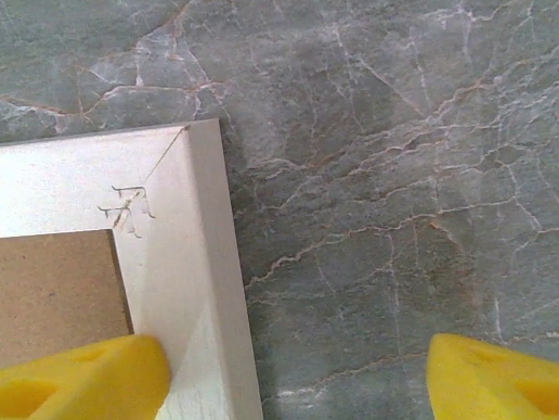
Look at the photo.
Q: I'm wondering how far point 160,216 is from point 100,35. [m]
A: approx. 0.049m
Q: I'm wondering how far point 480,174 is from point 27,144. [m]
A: approx. 0.097m
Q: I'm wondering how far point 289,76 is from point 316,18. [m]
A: approx. 0.014m
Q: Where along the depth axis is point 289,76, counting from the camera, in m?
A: approx. 0.096m
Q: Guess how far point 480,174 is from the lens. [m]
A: approx. 0.098m
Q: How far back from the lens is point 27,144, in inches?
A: approx. 3.2in
